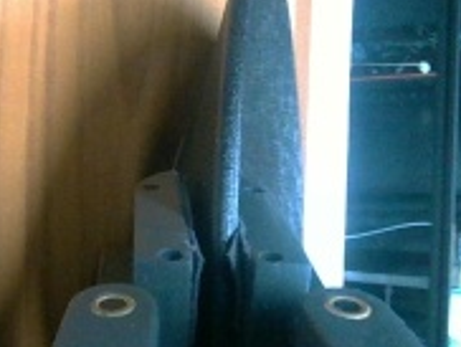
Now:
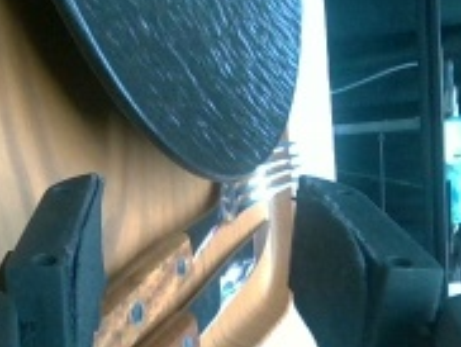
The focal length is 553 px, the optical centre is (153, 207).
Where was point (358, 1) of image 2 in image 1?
[377, 154]
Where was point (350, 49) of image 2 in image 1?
[367, 195]
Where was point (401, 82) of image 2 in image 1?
[413, 236]
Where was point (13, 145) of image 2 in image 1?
out of view
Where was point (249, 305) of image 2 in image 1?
out of view
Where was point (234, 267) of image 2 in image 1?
out of view
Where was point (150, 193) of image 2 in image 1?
out of view
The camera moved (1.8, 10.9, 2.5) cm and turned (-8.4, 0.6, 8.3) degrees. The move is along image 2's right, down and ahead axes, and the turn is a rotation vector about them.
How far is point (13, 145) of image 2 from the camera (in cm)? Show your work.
Same point in image 1: out of view, so can't triangulate
Depth by eye ≈ 11.7 cm
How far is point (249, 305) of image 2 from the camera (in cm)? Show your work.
Same point in image 1: out of view, so can't triangulate
Depth by eye ≈ 23.4 cm
